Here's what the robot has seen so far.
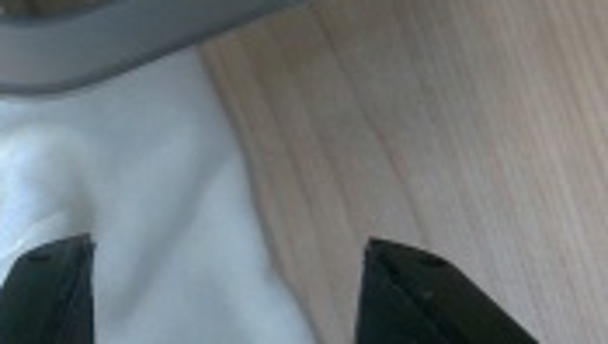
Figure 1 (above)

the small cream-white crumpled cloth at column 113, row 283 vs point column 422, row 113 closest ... The small cream-white crumpled cloth at column 113, row 283.
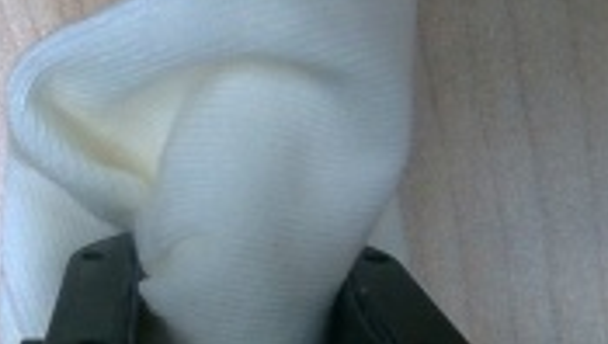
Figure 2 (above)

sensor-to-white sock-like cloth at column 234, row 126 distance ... 9 centimetres.
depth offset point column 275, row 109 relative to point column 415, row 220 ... -4 centimetres.
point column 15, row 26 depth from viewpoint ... 11 centimetres.
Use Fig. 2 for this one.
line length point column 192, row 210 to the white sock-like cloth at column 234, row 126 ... 1 centimetre.
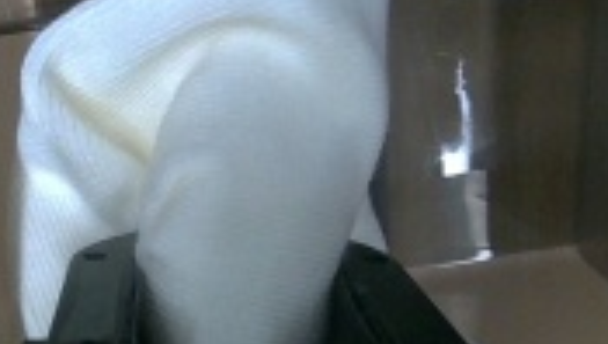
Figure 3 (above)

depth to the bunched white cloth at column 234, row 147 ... 9 centimetres.
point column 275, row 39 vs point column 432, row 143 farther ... Point column 432, row 143.
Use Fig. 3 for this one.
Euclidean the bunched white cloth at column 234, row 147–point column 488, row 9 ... 10 centimetres.
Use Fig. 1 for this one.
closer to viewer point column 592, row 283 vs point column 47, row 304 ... Point column 47, row 304.
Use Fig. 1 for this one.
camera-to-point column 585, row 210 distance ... 20 centimetres.
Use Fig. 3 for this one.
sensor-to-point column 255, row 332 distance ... 9 centimetres.
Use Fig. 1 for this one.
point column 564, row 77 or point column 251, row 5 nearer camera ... Point column 251, row 5.
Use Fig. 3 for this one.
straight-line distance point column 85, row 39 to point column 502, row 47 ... 10 centimetres.
